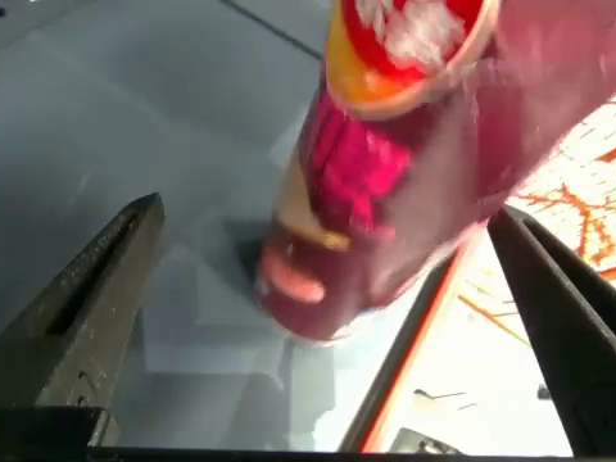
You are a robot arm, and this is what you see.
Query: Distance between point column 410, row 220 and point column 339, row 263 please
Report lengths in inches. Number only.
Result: 1.3
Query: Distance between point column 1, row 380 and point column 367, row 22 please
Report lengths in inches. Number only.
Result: 3.4
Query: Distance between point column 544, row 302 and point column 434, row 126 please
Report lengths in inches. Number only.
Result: 2.1
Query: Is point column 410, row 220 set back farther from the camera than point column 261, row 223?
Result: no
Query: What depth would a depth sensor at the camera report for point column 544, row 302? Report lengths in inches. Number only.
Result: 3.9
